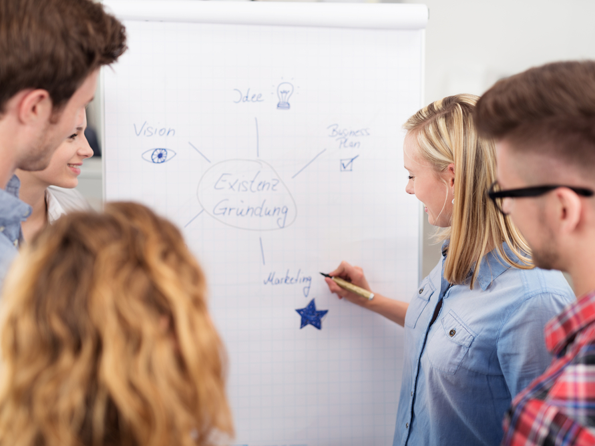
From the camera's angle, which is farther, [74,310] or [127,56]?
[127,56]

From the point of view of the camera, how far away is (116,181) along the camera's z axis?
1237 millimetres

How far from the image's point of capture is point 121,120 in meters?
1.22

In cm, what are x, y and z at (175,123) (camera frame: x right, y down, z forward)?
(-35, -28, 124)

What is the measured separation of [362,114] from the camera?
1.29m

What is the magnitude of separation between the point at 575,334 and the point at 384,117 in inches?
32.2

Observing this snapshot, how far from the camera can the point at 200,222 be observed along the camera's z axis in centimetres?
126

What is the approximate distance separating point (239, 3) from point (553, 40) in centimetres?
125

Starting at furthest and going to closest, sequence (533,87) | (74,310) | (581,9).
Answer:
(581,9)
(533,87)
(74,310)

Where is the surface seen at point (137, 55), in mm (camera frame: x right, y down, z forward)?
(-449, -471, 1216)

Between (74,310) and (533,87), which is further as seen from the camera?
(533,87)

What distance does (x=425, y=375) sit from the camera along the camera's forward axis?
1049mm

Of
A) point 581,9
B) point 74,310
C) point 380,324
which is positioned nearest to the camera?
point 74,310

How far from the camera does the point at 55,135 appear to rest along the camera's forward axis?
0.77 metres

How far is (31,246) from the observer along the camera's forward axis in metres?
0.55

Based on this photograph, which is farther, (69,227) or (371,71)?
(371,71)

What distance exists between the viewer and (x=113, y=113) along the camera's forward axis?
4.00ft

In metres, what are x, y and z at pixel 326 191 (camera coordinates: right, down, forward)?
(0.08, -0.09, 1.29)

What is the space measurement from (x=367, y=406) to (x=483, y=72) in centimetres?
130

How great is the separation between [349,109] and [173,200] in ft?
1.89

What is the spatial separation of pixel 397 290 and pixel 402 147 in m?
0.43

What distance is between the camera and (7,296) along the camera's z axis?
1.68ft

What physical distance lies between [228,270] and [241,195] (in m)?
0.22
